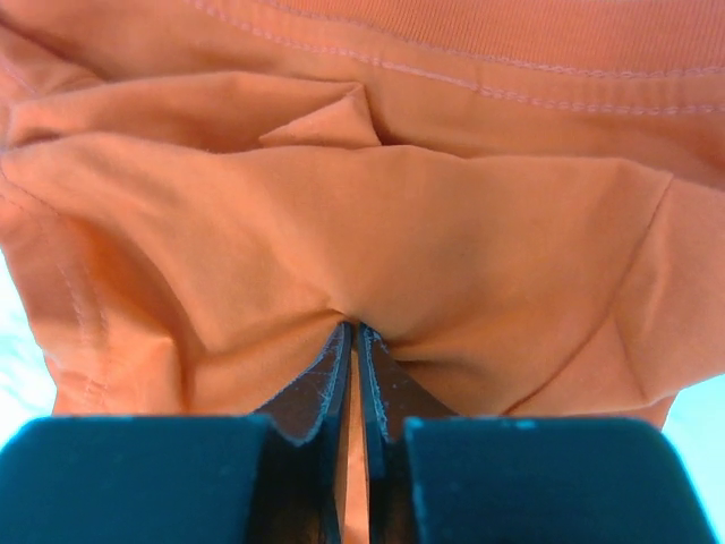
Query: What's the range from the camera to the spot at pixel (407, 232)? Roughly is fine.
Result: 13 cm.
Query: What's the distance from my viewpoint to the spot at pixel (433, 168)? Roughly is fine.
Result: 12 cm.
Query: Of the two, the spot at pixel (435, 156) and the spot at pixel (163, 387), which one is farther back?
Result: The spot at pixel (163, 387).
